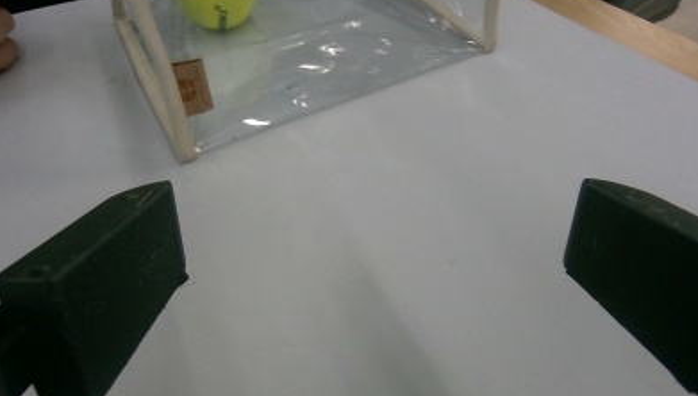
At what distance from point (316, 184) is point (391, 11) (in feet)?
0.712

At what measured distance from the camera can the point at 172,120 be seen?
0.216 metres

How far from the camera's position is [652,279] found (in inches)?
2.77

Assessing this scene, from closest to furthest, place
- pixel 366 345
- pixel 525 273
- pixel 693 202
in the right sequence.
1. pixel 366 345
2. pixel 525 273
3. pixel 693 202

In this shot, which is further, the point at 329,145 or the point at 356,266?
the point at 329,145

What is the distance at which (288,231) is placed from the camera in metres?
0.204

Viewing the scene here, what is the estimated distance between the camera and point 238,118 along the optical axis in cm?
26.0

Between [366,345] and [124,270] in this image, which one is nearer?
[124,270]

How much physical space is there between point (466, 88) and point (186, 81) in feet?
0.612

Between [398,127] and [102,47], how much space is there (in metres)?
0.263

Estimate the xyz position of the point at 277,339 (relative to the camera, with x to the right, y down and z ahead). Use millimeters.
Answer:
(-31, 62, 167)

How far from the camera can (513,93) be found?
274mm

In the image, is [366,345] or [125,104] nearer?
[366,345]

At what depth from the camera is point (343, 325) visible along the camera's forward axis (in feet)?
0.562

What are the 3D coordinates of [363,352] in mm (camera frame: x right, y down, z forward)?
(6, 66, 164)

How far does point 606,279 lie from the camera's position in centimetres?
7.8

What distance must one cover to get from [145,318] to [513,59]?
30.9cm

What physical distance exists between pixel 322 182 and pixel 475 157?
0.094 metres

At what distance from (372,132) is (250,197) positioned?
0.289 ft

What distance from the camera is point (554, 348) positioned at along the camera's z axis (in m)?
0.164

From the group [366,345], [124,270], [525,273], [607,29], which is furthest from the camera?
[607,29]

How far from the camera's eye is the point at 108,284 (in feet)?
0.209

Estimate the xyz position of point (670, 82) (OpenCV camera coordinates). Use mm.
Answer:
(228, -82, 276)
